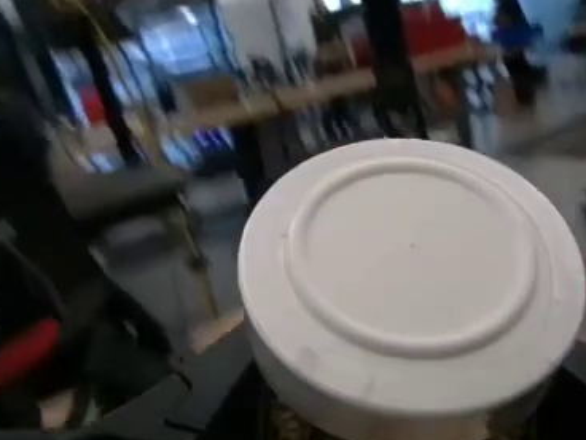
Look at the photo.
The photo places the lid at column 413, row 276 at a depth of 6.8 centimetres.
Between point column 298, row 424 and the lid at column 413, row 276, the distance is 2.7 centimetres.
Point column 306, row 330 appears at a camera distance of 6.6 centimetres.
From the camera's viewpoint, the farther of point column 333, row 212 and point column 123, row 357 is point column 123, row 357.
